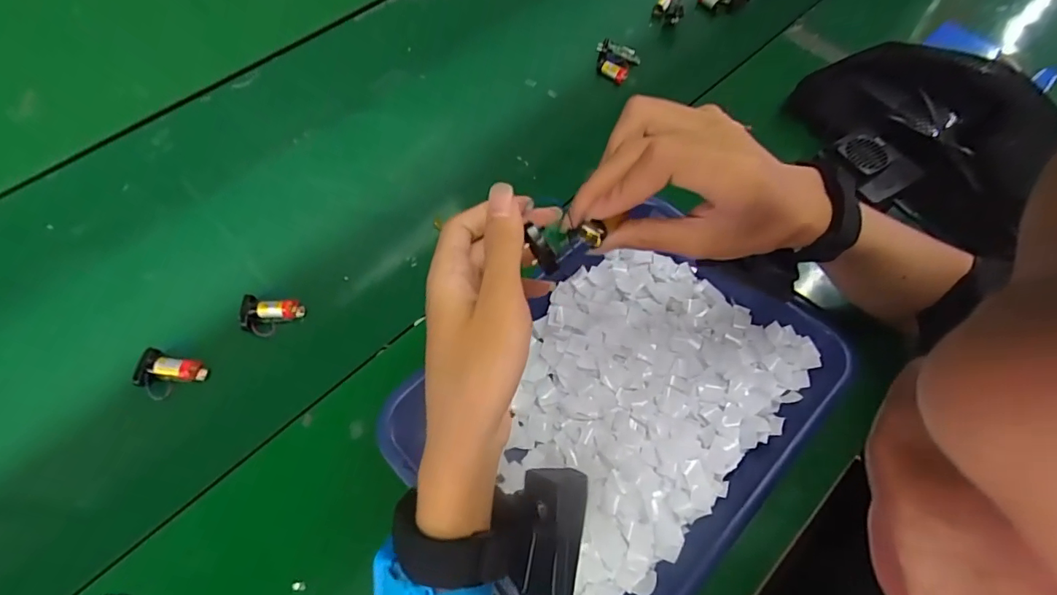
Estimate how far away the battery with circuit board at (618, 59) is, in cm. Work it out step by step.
Endpoints: (600, 42), (637, 65)
Real size: about 5.4 cm
Size in the image = sqrt((637 - 600)^2 + (65 - 42)^2) = 44 px
Focal length: about 490 px
Depth = focal length * real size / size in the image = 490 * 5.4 / 44 = 60.1 cm
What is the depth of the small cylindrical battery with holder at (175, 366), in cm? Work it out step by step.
Endpoints: (138, 361), (206, 379)
Real size: about 6.1 cm
Size in the image = sqrt((206 - 138)^2 + (379 - 361)^2) = 70 px
Depth = focal length * real size / size in the image = 490 * 6.1 / 70 = 42.7 cm
